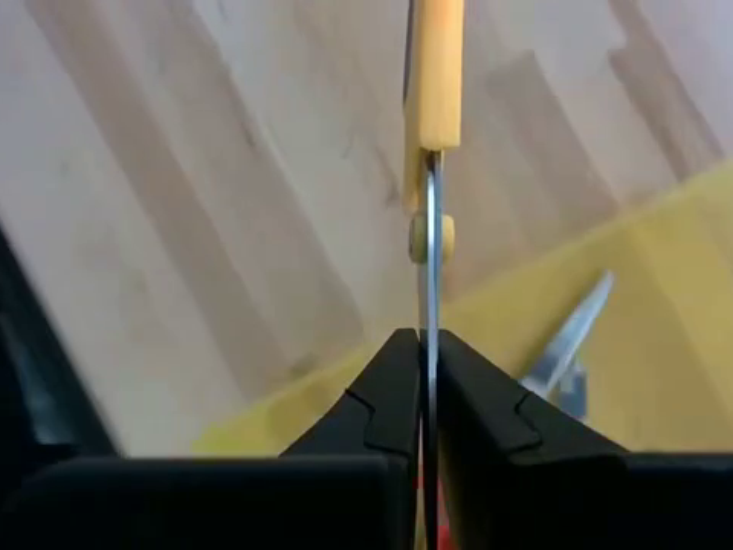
Need the closer of the yellow handles @ [434, 63] and pixel [309, 127] to the camera.
[a] the yellow handles @ [434, 63] [b] pixel [309, 127]
[a]
Report the depth value at pixel [681, 179].
[a] 23.1 cm [b] 49.7 cm
[a]
I'd like to know the distance between pixel [623, 410] and the yellow handles @ [434, 63].
[a] 14.4 cm [b] 29.4 cm [c] 20.6 cm
[c]
What distance separates pixel [214, 43] from the camera?
[a] 14.3 cm [b] 24.7 cm
[b]
Tell me the distance from the camera to pixel [289, 101].
[a] 36.8 cm [b] 24.5 cm
[b]
Work out how far pixel [623, 410] is from the camera's viewpoint.
[a] 23.5 cm [b] 35.6 cm
[a]
Say whether pixel [248, 89] is located less than 50 cm from the camera that shot this.
[a] Yes [b] No
[a]
Range to pixel [148, 423]?
[a] 58.3 cm [b] 25.6 cm [c] 38.7 cm [d] 17.0 cm
[b]
